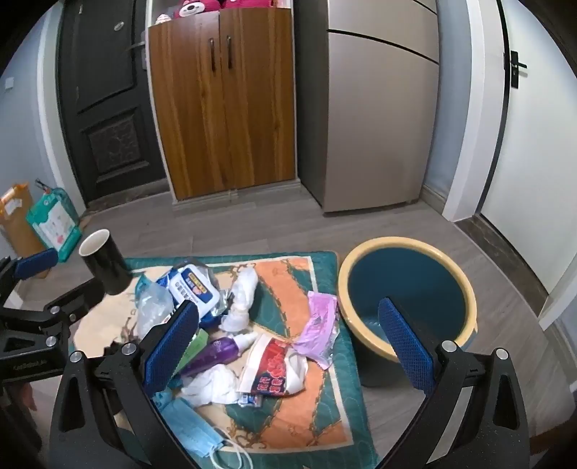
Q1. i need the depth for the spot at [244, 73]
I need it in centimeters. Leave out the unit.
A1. 68.9

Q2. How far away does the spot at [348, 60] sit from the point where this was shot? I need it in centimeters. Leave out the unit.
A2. 55.0

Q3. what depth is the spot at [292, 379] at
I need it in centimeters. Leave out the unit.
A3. 20.8

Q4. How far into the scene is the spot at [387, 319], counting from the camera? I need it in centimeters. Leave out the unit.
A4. 9.5

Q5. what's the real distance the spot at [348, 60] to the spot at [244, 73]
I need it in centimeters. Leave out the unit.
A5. 40.4

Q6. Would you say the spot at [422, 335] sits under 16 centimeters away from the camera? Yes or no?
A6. Yes.

